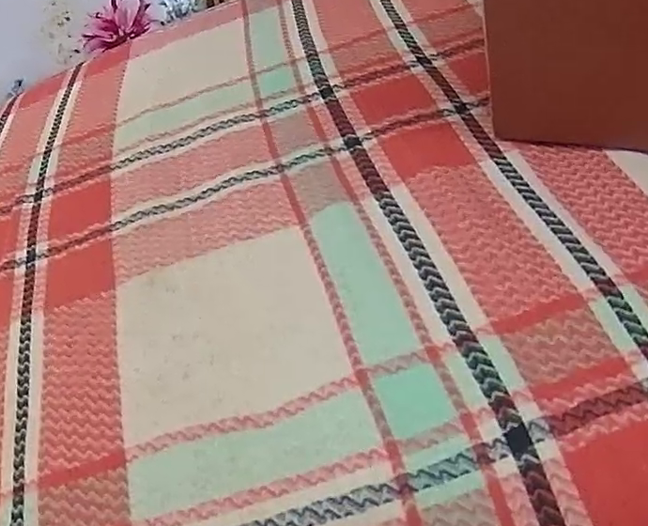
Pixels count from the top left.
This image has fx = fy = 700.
[request] As seen in the photo, which lies farther from the camera: the spot at pixel (578, 7) or the spot at pixel (598, 157)? Tell me briefly.
[reply] The spot at pixel (598, 157) is more distant.
[request] camera-to-spot at pixel (637, 69) minus camera-to-spot at pixel (366, 479)? Tell me briefly.
[reply] Just about 1.8 inches.
[request] Camera-wise, the plaid tablecloth located at (273, 302) or the spot at pixel (320, 399), which is closer? Tell me briefly.
[reply] The spot at pixel (320, 399) is closest.
[request] Give the depth of the spot at pixel (385, 148) relative to the camera. Tell me briefly.
[reply] Estimated at 11.3 inches.
